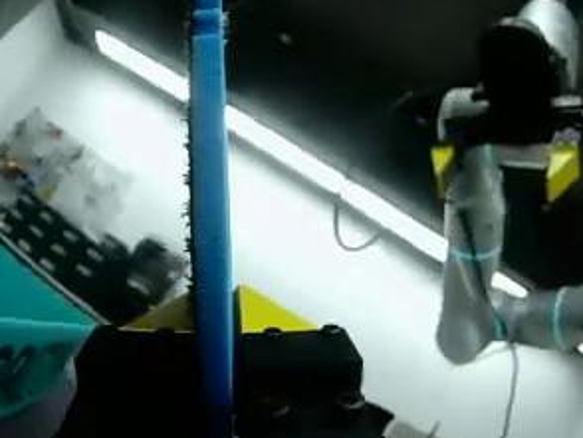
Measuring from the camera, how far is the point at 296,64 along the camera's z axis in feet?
10.931

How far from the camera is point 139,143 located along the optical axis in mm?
3275

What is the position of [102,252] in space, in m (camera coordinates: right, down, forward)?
(-1.246, 0.265, 2.606)

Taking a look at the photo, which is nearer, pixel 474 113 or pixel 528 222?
pixel 474 113

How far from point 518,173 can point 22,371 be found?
155.72 inches

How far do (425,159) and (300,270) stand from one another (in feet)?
4.591

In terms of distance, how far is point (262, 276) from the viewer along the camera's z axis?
322.4 cm

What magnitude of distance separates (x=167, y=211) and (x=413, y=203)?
78.03 inches

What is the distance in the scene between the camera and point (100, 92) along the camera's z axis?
10.950 feet

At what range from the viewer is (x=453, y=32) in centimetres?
240.1

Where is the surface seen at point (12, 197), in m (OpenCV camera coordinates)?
(-2.181, -0.080, 2.794)

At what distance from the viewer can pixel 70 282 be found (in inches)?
97.65

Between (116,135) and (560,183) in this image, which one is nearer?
(560,183)

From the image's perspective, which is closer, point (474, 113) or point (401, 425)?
point (474, 113)

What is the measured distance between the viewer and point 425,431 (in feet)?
10.362

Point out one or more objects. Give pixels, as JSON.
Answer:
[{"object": "insole", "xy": [211, 199]}]

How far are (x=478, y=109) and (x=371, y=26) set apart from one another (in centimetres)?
263.3

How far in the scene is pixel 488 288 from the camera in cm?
62.7
